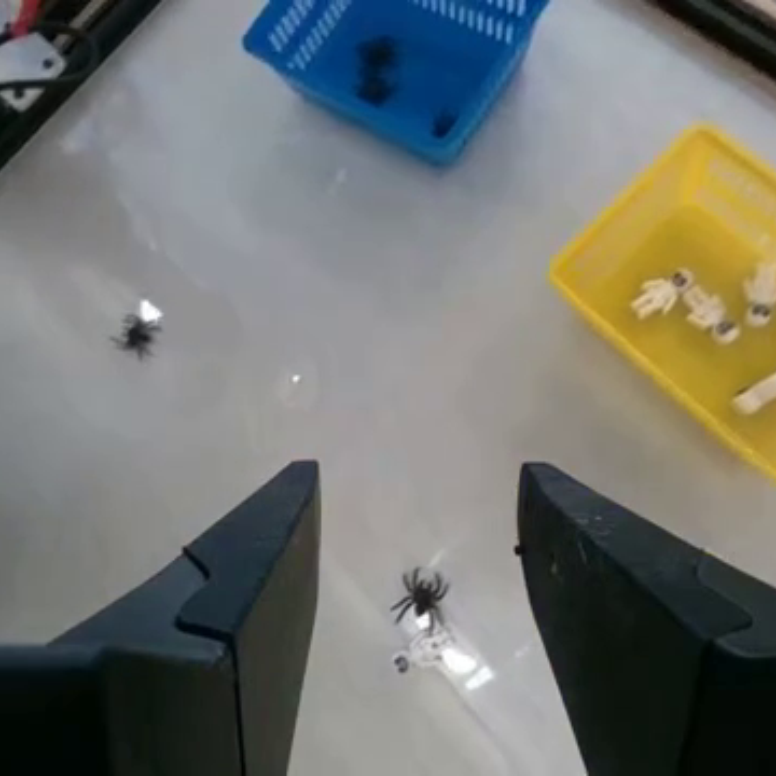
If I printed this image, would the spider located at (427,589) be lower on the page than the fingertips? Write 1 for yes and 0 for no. 1
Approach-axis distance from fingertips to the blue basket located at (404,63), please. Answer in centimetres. 41
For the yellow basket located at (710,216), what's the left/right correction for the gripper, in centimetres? right: 18
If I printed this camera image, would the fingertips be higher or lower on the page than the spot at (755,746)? higher
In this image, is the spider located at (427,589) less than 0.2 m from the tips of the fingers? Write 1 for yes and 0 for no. 0
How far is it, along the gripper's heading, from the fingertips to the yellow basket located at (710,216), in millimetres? 298
